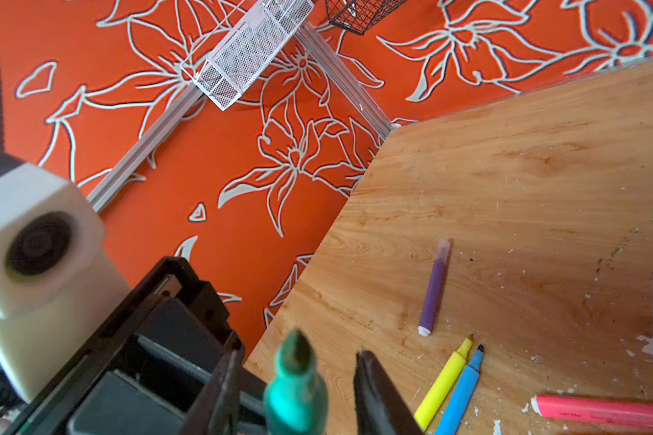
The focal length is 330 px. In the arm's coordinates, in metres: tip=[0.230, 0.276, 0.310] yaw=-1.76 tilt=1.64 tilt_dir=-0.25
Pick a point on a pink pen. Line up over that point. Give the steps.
Pink pen: pixel (632, 416)
Spot straight below the gripper: below the picture
Offset right in the picture ~ 0.063 m
Offset up in the picture ~ 0.092 m
Picture right, in the arm's axes = (cos(yaw), sin(yaw)) = (cos(-1.76), sin(-1.76)) = (-0.188, -0.982)
Picture up, in the arm's axes = (-sin(yaw), cos(yaw)) = (0.982, -0.188)
Move = offset right * picture right + offset up * picture up = 0.063 * (-0.188, -0.982) + 0.092 * (0.982, -0.188) = (0.078, -0.079) m
Target = tip + move = (0.230, 0.276) + (0.078, -0.079) = (0.308, 0.197) m
Length of the move = sqrt(0.078**2 + (-0.079)**2) = 0.111 m
Lined up before moving (within 0.02 m)? 0.111 >= 0.02, so no
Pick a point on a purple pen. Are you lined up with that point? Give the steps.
Purple pen: pixel (432, 291)
Spot straight below the gripper: below the picture
Offset right in the picture ~ -0.018 m
Offset up in the picture ~ 0.287 m
Picture right, in the arm's axes = (cos(yaw), sin(yaw)) = (cos(-1.76), sin(-1.76)) = (-0.188, -0.982)
Picture up, in the arm's axes = (-sin(yaw), cos(yaw)) = (0.982, -0.188)
Move = offset right * picture right + offset up * picture up = -0.018 * (-0.188, -0.982) + 0.287 * (0.982, -0.188) = (0.285, -0.036) m
Target = tip + move = (0.230, 0.276) + (0.285, -0.036) = (0.515, 0.240) m
Length of the move = sqrt(0.285**2 + (-0.036)**2) = 0.287 m
Lined up (within 0.02 m)? 0.287 >= 0.02, so no
